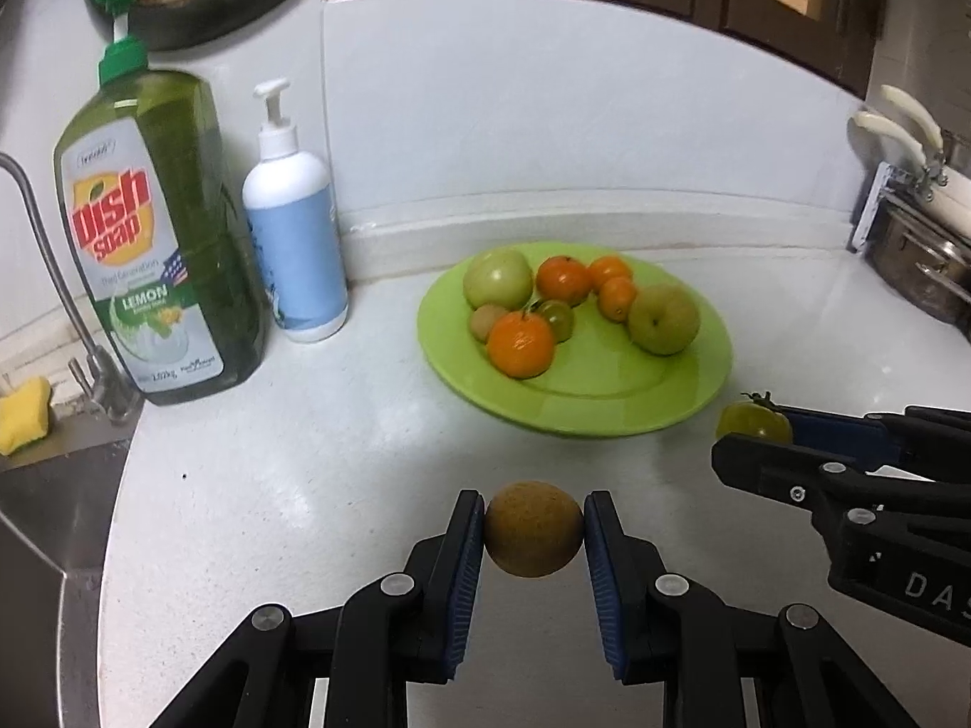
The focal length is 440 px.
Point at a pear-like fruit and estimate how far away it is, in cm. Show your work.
Position in the image: (663, 320)
Edges: (663, 283), (663, 356)
Span in pixels = 356 - 283 = 73 px
Real span ≈ 4.9 cm
Depth = focal length × real span / span in pixels = 440 × 4.9 / 73 = 29.5 cm
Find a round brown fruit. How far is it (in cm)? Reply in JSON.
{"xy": [532, 530], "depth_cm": 10.6}
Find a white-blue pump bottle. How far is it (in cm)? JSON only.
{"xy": [297, 250], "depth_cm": 23.9}
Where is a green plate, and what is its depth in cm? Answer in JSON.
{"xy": [596, 399], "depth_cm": 25.6}
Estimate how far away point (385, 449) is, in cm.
23.1
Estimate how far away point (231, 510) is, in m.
0.19
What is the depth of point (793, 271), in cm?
45.1
